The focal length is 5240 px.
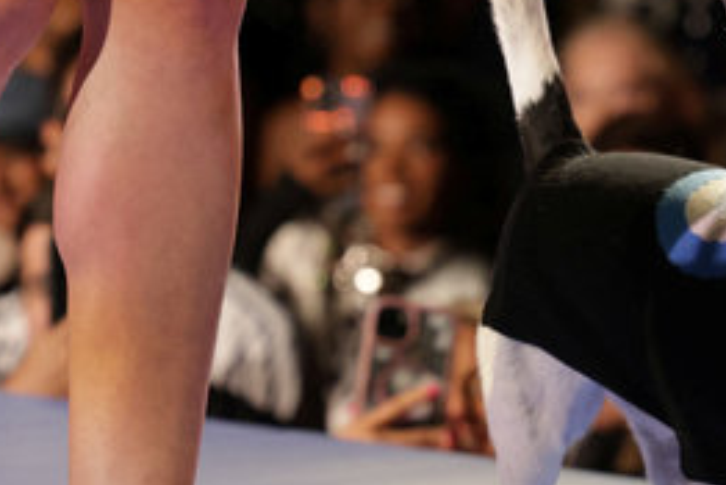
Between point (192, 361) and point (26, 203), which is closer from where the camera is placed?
point (192, 361)

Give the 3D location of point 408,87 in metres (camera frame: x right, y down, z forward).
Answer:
(0.08, -0.27, 9.08)

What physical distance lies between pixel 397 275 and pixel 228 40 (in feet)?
15.8

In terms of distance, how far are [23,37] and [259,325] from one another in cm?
507

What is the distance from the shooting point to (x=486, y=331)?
17.9 ft

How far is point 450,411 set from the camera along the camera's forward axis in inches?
346

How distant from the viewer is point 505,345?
17.7 feet

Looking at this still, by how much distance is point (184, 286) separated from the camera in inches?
163

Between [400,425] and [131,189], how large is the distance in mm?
4784

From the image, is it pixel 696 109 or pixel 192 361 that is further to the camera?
pixel 696 109

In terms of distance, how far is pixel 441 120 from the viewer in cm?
900

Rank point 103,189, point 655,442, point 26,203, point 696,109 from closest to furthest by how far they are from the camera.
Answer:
point 103,189 < point 655,442 < point 696,109 < point 26,203

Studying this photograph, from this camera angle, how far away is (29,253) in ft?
33.3

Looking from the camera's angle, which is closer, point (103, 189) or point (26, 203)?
point (103, 189)

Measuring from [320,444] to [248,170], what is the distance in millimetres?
1049

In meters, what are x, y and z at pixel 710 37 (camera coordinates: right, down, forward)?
(0.56, -0.33, 8.45)

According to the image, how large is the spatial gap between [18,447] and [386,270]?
2.99ft

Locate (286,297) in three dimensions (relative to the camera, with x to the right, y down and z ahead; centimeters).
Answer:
(-13, 10, 925)

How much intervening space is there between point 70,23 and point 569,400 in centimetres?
467

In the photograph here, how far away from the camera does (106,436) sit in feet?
13.4

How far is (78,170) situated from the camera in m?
4.13

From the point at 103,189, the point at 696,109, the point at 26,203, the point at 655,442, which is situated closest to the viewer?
the point at 103,189

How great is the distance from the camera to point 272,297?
9.27 meters
